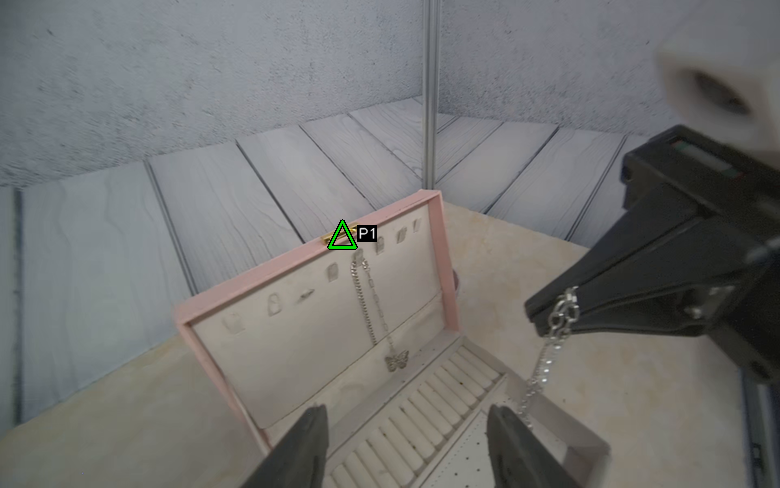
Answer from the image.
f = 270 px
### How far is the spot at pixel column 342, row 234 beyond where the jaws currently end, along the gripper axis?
14 cm

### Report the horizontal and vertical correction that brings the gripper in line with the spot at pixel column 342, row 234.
left by 4 cm and up by 0 cm

